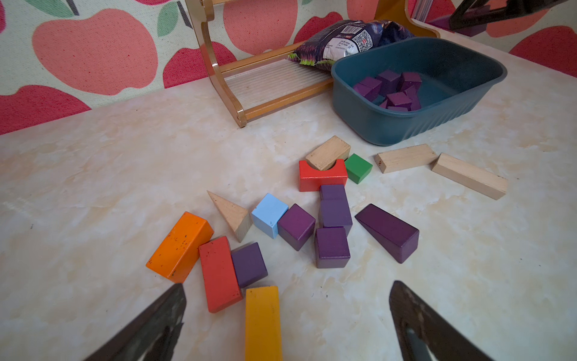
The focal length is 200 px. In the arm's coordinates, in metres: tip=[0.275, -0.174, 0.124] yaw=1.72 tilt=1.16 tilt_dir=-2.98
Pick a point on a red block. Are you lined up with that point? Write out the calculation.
Red block: at (221, 285)
Going straight down, the gripper lands at: (289, 321)
Offset right in the image ≈ -0.064 m
Offset up in the image ≈ 0.026 m
Image right, in the arm's axes = (cos(yaw), sin(yaw)) = (cos(1.72), sin(1.72)) = (-0.149, 0.989)
Image up, in the arm's axes = (-sin(yaw), cos(yaw)) = (-0.989, -0.149)
Move = offset right * image right + offset up * image up = -0.064 * (-0.149, 0.989) + 0.026 * (-0.989, -0.149) = (-0.016, -0.067) m
Goal = tip + move = (0.275, -0.174) + (-0.016, -0.067) = (0.259, -0.241) m
Distance to move = sqrt((-0.016)^2 + (-0.067)^2) = 0.069 m
Lined up (within 0.02 m)? 0.069 >= 0.02, so no
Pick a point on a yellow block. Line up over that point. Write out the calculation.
Yellow block: at (263, 341)
Going straight down, the gripper lands at: (289, 321)
Offset right in the image ≈ -0.021 m
Offset up in the image ≈ -0.014 m
Image right, in the arm's axes = (cos(yaw), sin(yaw)) = (cos(1.72), sin(1.72)) = (-0.149, 0.989)
Image up, in the arm's axes = (-sin(yaw), cos(yaw)) = (-0.989, -0.149)
Move = offset right * image right + offset up * image up = -0.021 * (-0.149, 0.989) + (-0.014) * (-0.989, -0.149) = (0.017, -0.019) m
Goal = tip + move = (0.275, -0.174) + (0.017, -0.019) = (0.292, -0.193) m
Distance to move = sqrt(0.017^2 + (-0.019)^2) = 0.025 m
Lined up before moving (within 0.02 m)? 0.025 >= 0.02, so no
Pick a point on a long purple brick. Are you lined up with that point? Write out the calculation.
Long purple brick: at (391, 231)
Going straight down, the gripper lands at: (289, 321)
Offset right in the image ≈ 0.109 m
Offset up in the image ≈ 0.072 m
Image right, in the arm's axes = (cos(yaw), sin(yaw)) = (cos(1.72), sin(1.72)) = (-0.149, 0.989)
Image up, in the arm's axes = (-sin(yaw), cos(yaw)) = (-0.989, -0.149)
Move = offset right * image right + offset up * image up = 0.109 * (-0.149, 0.989) + 0.072 * (-0.989, -0.149) = (-0.087, 0.097) m
Goal = tip + move = (0.275, -0.174) + (-0.087, 0.097) = (0.188, -0.077) m
Distance to move = sqrt((-0.087)^2 + 0.097^2) = 0.130 m
Lined up (within 0.02 m)? 0.130 >= 0.02, so no
